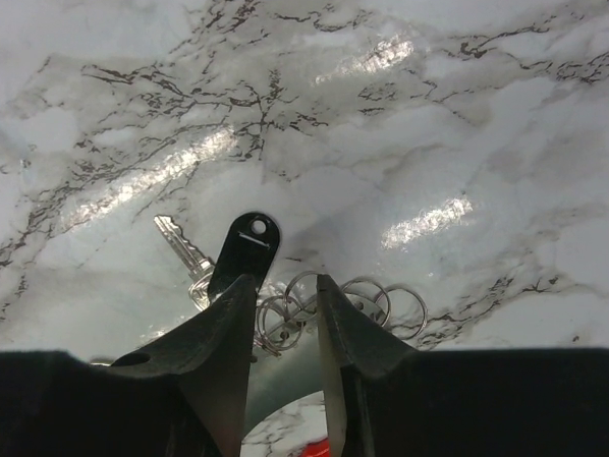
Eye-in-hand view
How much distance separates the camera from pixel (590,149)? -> 154 millimetres
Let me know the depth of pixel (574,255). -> 166 millimetres
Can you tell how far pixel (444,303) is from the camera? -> 175 millimetres
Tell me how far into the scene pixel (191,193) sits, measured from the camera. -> 169 millimetres
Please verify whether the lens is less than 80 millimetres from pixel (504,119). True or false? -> False
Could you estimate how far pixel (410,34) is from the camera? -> 147 millimetres
